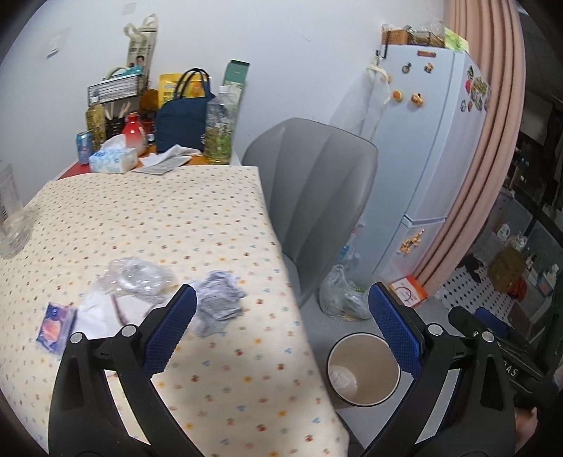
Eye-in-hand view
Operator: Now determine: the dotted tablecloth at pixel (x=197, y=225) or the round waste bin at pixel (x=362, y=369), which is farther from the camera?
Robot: The round waste bin
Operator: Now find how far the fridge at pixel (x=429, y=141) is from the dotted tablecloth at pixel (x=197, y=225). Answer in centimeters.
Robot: 93.8 cm
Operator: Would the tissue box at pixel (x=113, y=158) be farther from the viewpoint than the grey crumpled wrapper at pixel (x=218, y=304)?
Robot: Yes
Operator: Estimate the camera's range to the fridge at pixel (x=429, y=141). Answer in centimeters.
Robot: 71.9 cm
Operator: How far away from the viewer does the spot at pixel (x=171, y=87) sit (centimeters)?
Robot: 61.1 cm
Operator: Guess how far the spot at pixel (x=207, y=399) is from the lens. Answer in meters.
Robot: 0.147 m
